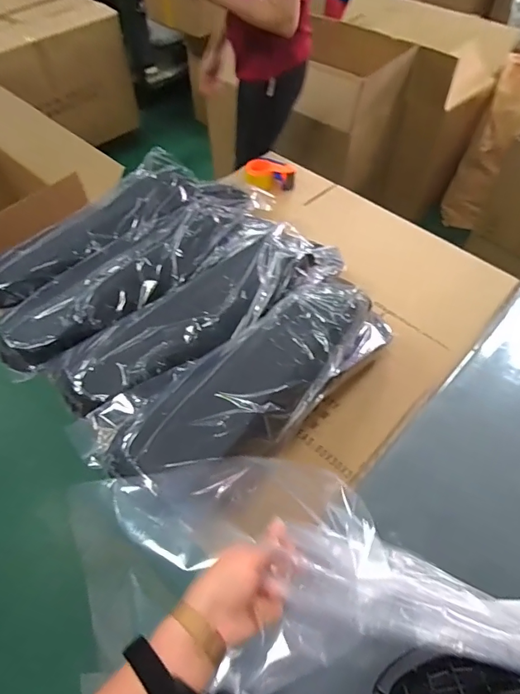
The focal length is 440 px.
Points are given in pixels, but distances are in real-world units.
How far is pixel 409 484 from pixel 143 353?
1.650 feet

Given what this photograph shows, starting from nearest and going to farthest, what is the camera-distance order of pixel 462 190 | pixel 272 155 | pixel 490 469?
pixel 490 469 < pixel 272 155 < pixel 462 190

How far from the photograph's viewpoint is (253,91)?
56.29 inches

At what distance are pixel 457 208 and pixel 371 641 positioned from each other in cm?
206.8

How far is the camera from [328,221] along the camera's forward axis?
54.65 inches

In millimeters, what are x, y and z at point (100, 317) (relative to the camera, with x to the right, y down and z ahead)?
(-324, -56, 883)

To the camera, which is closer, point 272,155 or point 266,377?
point 266,377

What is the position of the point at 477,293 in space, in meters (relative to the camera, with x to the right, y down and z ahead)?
(0.645, -0.152, 1.334)

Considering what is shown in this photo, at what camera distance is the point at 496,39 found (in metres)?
1.830

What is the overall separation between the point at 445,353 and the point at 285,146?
1.122m

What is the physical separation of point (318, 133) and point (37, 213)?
1.037 metres

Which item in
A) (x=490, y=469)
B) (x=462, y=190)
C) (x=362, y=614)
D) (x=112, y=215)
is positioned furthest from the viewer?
(x=462, y=190)

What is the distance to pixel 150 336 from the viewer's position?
0.819 m

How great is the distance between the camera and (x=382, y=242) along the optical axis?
1.402 metres

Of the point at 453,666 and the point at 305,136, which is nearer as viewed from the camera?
the point at 453,666

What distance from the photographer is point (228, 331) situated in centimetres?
86.6

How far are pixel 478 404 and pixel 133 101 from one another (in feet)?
7.358

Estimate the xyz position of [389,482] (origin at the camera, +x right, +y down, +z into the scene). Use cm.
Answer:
(17.5, 18.6, 58.3)

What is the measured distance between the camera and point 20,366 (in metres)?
0.844

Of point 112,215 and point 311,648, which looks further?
point 112,215

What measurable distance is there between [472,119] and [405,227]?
806 mm

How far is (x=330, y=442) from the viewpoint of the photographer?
34.32 inches

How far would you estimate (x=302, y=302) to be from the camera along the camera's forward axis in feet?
2.761
